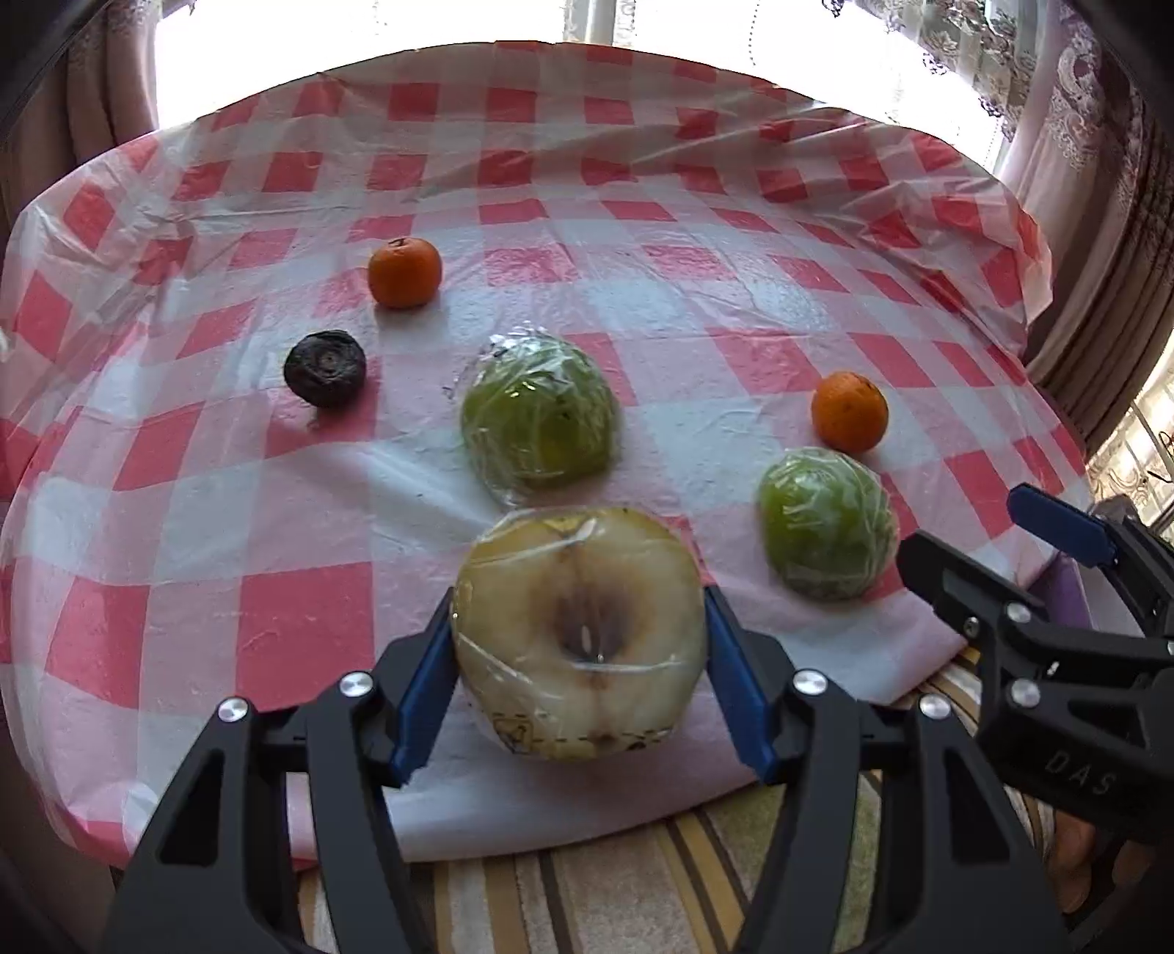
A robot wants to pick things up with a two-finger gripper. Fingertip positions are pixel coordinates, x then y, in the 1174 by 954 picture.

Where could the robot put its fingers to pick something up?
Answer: [[428, 425], [646, 421]]

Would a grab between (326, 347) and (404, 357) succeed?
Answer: No

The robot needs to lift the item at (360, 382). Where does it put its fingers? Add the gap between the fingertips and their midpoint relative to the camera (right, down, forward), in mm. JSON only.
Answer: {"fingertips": [[263, 445], [390, 330]], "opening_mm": 87, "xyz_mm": [-118, -47, 181]}

